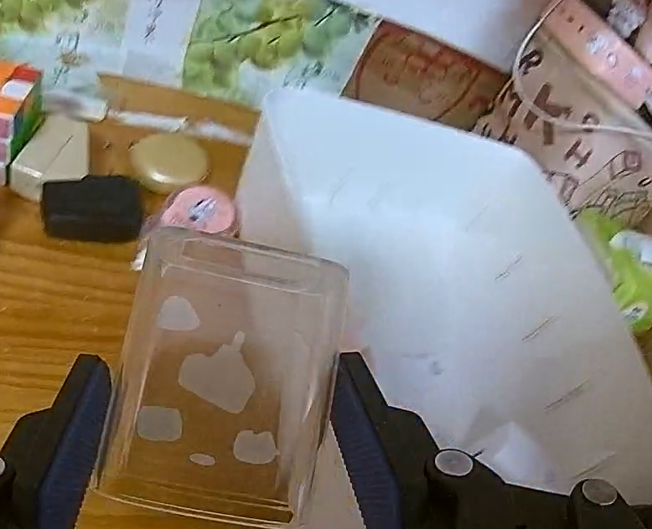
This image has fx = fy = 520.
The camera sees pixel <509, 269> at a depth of 41.8 centimeters.
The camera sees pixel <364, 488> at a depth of 9.1 centimeters.
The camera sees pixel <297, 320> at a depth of 11.7 centimeters.
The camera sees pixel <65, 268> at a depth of 26.1 centimeters.
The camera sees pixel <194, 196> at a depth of 31.5 centimeters.
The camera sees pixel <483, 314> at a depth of 39.6 centimeters.
